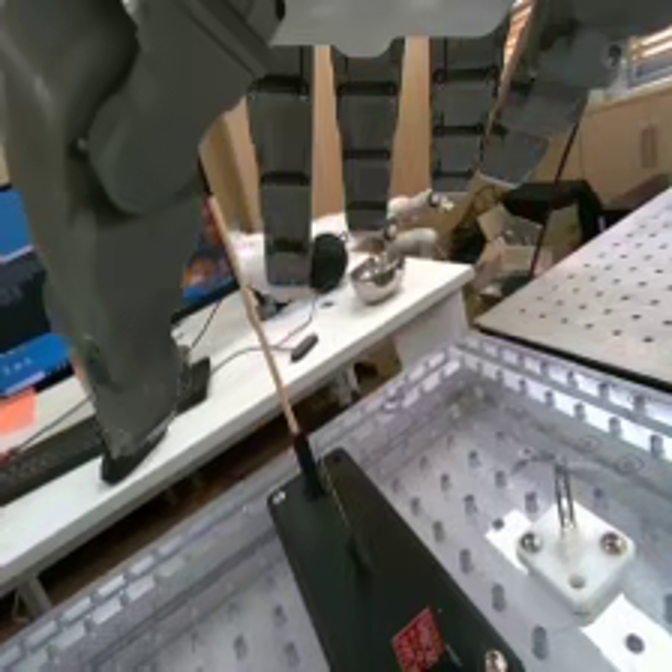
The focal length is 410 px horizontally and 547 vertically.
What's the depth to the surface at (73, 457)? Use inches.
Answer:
From where the picture was taken, the surface at (73, 457) is about 28.2 inches away.
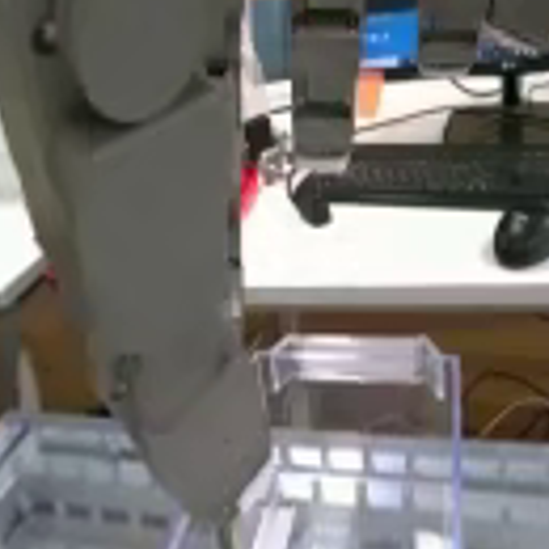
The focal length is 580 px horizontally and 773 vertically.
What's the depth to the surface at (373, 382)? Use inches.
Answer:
From where the picture was taken, the surface at (373, 382) is about 11.8 inches away.
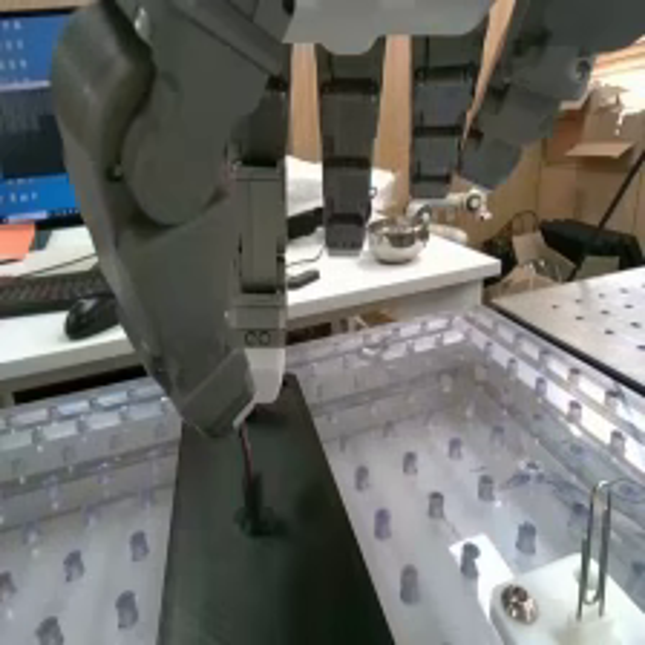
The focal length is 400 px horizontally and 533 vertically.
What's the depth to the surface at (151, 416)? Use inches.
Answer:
From where the picture was taken, the surface at (151, 416) is about 9.8 inches away.
